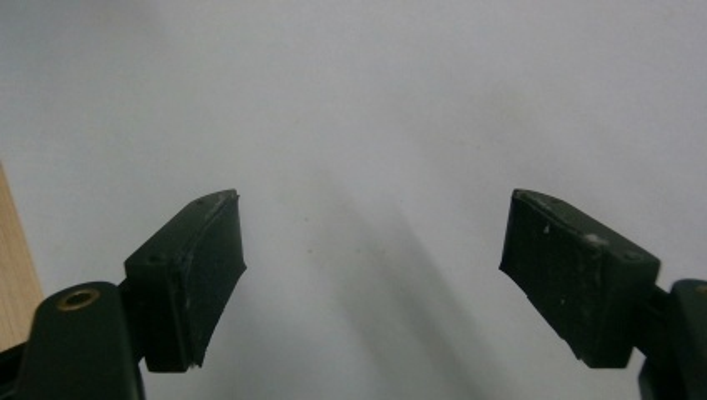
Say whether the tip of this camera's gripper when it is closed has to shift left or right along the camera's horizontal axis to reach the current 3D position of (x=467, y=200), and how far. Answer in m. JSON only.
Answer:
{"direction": "right", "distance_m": 0.039}

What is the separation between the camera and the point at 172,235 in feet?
0.24

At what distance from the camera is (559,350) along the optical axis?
0.13 metres

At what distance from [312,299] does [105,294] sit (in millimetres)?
81

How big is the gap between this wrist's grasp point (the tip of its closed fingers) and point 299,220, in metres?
0.05

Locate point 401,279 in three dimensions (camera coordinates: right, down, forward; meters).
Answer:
(0.018, 0.031, 0.139)

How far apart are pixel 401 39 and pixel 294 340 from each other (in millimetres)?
152

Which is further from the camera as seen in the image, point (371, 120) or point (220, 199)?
point (371, 120)

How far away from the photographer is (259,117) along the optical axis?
16.8cm

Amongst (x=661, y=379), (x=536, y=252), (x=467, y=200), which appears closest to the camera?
(x=661, y=379)

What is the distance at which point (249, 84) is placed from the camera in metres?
0.18

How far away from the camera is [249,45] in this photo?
185 millimetres

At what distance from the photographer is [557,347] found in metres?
0.13

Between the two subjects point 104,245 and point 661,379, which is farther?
point 104,245

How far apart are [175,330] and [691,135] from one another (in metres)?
0.22

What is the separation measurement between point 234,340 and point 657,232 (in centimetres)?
17.2

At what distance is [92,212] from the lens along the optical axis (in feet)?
0.49

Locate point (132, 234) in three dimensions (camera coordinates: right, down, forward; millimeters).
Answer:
(-90, 14, 147)

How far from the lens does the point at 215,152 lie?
6.34 inches

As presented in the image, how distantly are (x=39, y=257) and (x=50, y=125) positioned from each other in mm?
64

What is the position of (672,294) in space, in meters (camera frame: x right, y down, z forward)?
(0.055, 0.016, 0.062)

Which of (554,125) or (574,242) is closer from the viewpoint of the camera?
(574,242)

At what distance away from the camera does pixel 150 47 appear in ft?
0.60

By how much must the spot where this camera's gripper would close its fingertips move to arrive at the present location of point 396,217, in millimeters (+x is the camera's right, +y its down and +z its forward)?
(9, 1, 37)

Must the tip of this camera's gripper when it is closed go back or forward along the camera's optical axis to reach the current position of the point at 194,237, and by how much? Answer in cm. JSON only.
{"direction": "back", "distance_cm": 4.0}

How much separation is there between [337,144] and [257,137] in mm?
36

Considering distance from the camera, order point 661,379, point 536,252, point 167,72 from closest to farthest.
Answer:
point 661,379 → point 536,252 → point 167,72
